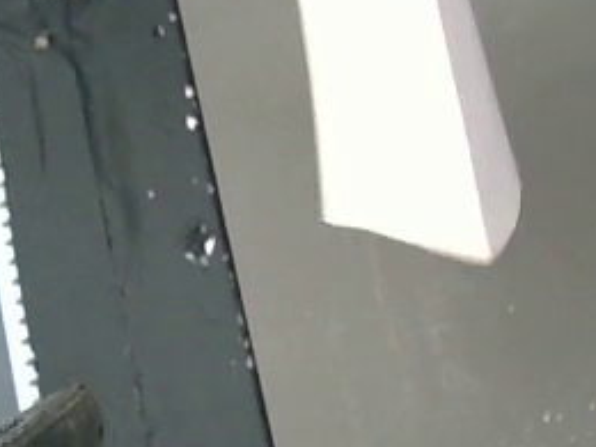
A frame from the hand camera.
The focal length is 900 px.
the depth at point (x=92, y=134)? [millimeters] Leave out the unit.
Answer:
501
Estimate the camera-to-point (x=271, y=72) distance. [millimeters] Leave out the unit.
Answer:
486
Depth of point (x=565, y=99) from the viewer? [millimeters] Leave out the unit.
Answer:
442
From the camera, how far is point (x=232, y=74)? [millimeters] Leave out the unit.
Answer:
492
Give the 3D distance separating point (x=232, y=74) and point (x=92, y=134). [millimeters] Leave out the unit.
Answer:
82
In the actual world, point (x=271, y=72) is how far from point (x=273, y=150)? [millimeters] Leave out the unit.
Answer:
43
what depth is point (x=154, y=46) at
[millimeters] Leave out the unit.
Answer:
504
